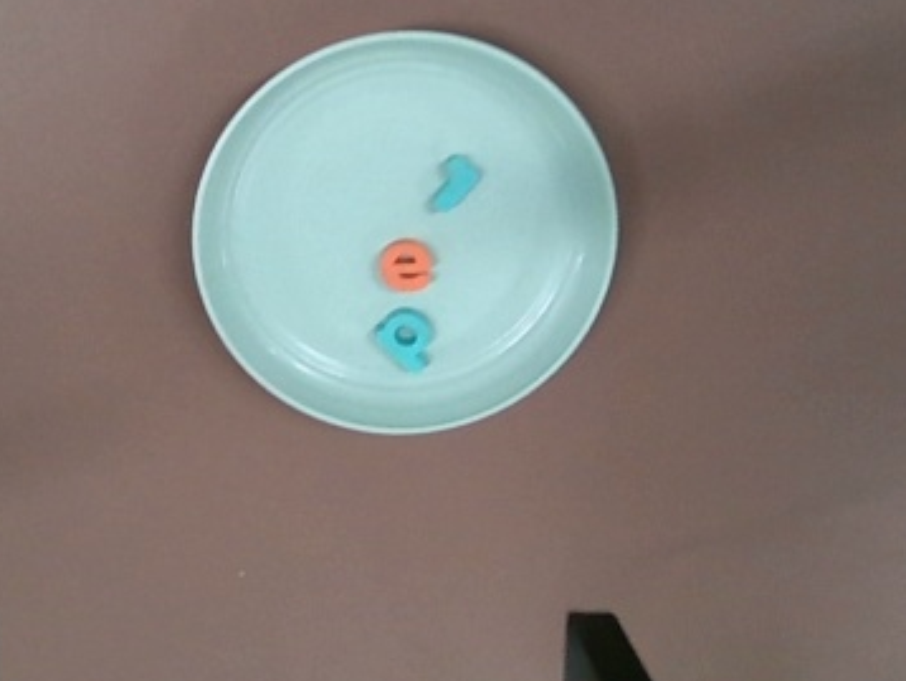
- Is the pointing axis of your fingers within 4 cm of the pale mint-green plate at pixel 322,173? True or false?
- false
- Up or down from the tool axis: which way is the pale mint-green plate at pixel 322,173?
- up
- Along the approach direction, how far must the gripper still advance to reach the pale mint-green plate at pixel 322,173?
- 31.2 cm
